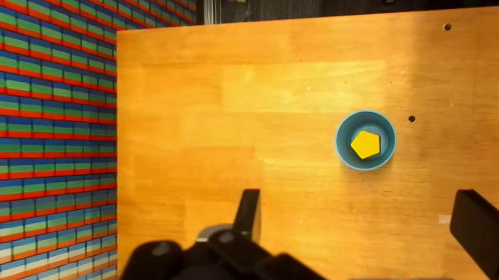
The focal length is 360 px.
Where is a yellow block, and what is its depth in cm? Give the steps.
Pixel: (366, 142)
Edges: (357, 154), (376, 134)
Apparent size = √((376 - 357)² + (154 - 134)²) = 28 px
Actual size ≈ 3.7 cm
Depth = focal length × actual size / apparent size = 360 × 3.7 / 28 = 47.6 cm
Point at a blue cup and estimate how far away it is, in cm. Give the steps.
Pixel: (366, 120)
Edges: (365, 110), (365, 170)
Apparent size = 170 - 110 = 60 px
Actual size ≈ 8.3 cm
Depth = focal length × actual size / apparent size = 360 × 8.3 / 60 = 49.8 cm
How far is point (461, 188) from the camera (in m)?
0.516
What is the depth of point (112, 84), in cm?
83.7
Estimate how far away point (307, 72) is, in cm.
55.7
